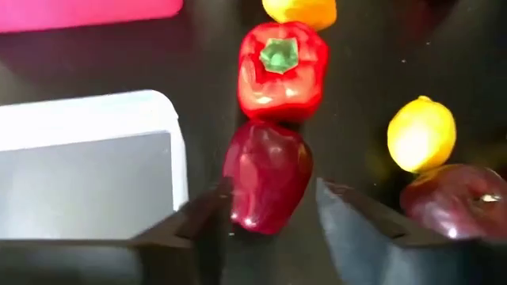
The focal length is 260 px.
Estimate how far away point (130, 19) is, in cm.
27.5
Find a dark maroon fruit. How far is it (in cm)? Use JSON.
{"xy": [267, 176], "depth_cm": 16.2}
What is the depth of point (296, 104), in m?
0.19
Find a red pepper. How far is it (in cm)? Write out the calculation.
Location: (283, 70)
Endpoints: (239, 68), (324, 73)
Size in the image = √((324 - 239)² + (73 - 68)²) = 85 px
Physical size ≈ 6.4 cm
Distance = focal length × physical size / size in the image = 260 × 6.4 / 85 = 19.6 cm
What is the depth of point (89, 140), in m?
0.24
